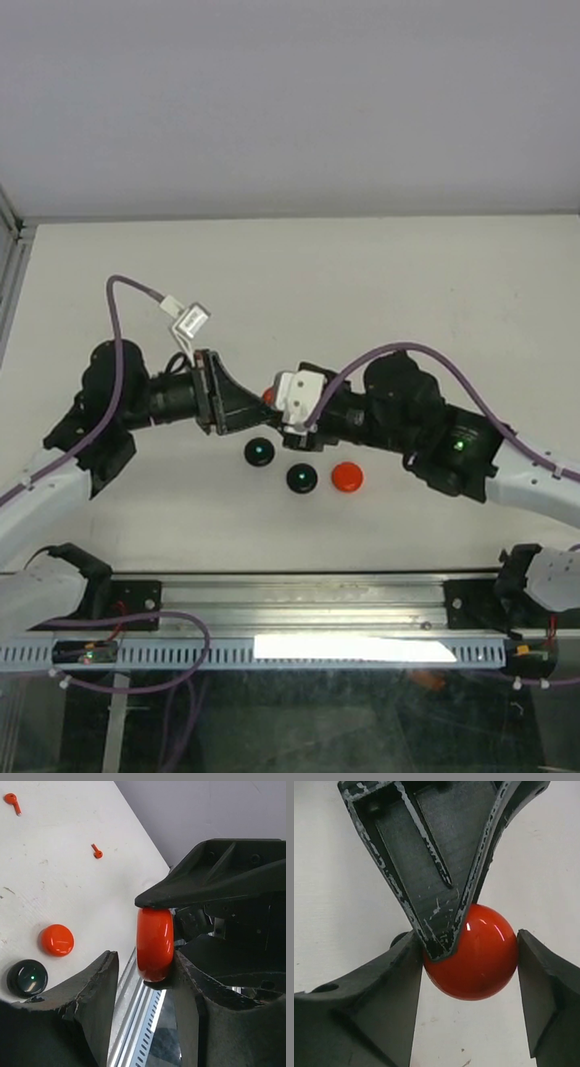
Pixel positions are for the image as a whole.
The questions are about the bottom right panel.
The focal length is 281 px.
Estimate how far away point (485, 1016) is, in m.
0.374
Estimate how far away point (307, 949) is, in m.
0.310
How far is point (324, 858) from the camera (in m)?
0.353
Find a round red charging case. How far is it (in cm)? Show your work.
Location: (480, 958)
Edge pixels: (443, 992), (508, 924)
Apparent span = √((508 − 443)² + (992 − 924)²) = 94 px
Actual span ≈ 4.7 cm
Distance = focal length × actual span / apparent span = 281 × 4.7 / 94 = 14.1 cm
